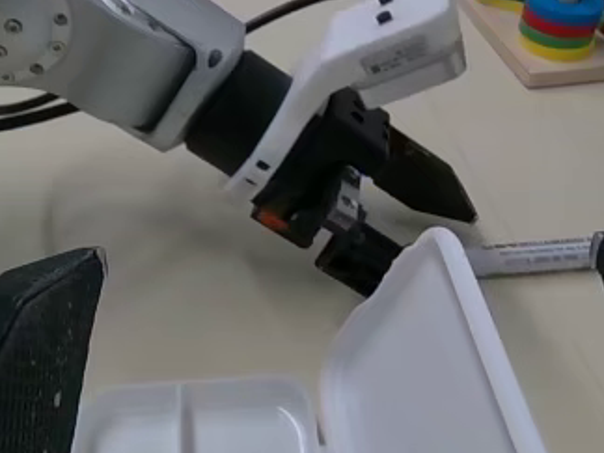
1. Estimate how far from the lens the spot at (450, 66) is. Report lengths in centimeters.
about 25.8 centimeters
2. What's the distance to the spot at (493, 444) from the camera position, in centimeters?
about 18.1 centimeters
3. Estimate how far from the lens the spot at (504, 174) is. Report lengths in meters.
about 0.402 meters
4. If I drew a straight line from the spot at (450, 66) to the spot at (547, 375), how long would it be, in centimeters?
about 13.7 centimeters
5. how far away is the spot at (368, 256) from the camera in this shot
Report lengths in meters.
about 0.309 meters
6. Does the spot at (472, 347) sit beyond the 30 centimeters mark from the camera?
no
